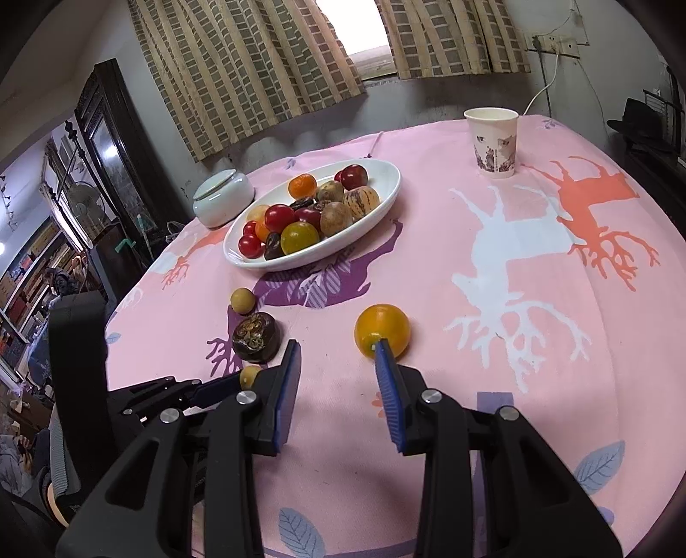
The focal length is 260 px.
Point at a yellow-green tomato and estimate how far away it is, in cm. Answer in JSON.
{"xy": [299, 235], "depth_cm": 25.0}
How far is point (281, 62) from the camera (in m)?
0.672
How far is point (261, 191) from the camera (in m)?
0.528
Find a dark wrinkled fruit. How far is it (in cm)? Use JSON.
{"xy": [256, 338], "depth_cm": 20.3}
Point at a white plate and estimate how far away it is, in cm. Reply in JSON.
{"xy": [384, 175], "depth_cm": 33.9}
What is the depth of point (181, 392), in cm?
15.3
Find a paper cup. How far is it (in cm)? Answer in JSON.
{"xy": [491, 126], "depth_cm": 22.7}
